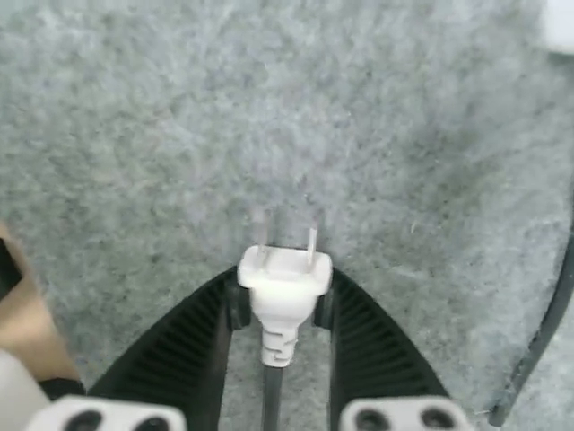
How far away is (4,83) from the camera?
94 millimetres

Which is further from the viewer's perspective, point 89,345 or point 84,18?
point 89,345

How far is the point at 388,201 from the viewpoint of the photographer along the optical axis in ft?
0.382

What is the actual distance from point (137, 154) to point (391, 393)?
0.082m

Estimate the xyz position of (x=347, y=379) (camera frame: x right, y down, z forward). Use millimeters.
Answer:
(11, 35, 87)

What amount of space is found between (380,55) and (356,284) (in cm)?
6.3

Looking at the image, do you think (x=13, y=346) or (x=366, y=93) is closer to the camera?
(x=366, y=93)

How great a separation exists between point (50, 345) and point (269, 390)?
0.232 feet

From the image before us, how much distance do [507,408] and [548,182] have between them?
0.305 ft

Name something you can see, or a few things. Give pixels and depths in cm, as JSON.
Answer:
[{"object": "carpet", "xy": [179, 108], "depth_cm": 10.1}]

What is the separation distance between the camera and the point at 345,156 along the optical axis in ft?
0.359

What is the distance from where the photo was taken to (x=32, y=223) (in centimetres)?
10.8

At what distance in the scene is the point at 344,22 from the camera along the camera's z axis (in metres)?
0.096

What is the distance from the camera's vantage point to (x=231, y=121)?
0.338 feet

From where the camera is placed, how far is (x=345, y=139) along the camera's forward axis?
10.8cm

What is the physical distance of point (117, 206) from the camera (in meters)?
0.109

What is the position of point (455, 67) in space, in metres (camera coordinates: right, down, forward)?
(0.041, -0.038, 0.103)
